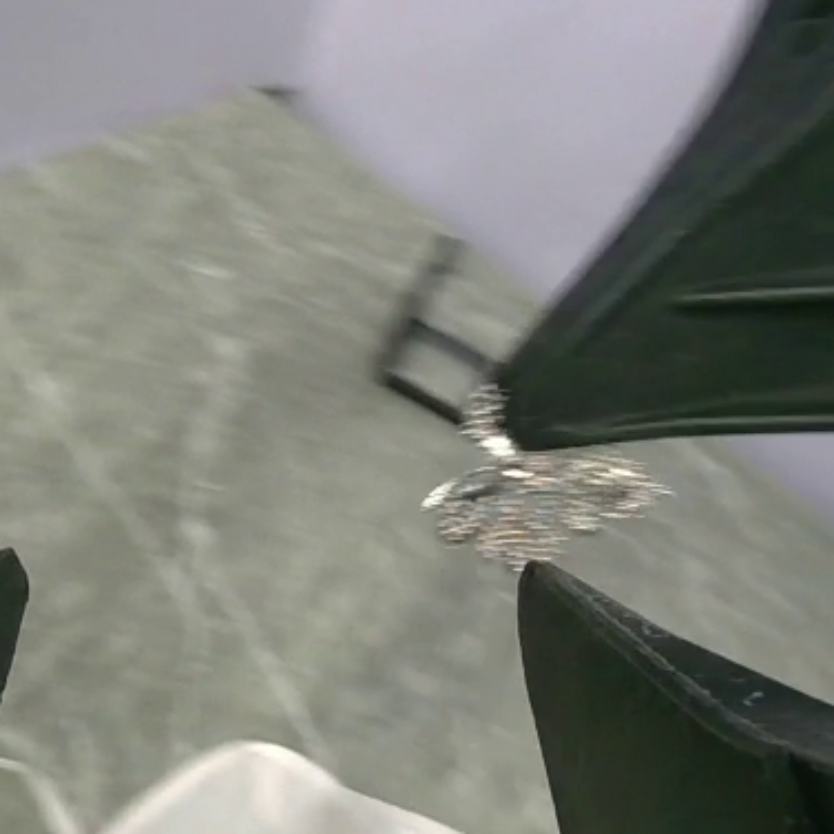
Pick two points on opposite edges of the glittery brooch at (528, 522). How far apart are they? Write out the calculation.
Real size ~ 2.4 cm
Edges: (506, 564), (567, 451)
Size in pixels = sqrt((567 - 506)**2 + (564 - 451)**2) = 128 px
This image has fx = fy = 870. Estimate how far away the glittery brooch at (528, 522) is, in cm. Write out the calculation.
Distance = focal length * real size / size in pixels = 870 * 2.4 / 128 = 16.3 cm
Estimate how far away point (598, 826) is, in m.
0.107
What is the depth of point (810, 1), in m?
0.142
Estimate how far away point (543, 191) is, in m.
0.688
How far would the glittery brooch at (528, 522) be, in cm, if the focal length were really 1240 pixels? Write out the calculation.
Distance = focal length * real size / size in pixels = 1240 * 2.4 / 128 = 23.2 cm
